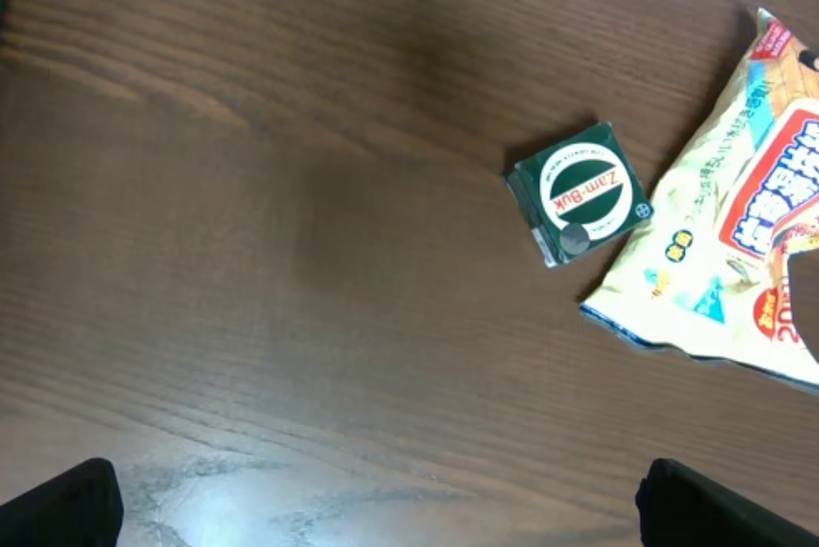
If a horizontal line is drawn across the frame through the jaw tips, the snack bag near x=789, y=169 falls above it.
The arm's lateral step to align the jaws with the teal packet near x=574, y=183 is 11.2 cm right.
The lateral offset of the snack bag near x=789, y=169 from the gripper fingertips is 22.3 cm right.
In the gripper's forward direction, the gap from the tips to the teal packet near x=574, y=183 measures 23.2 cm.
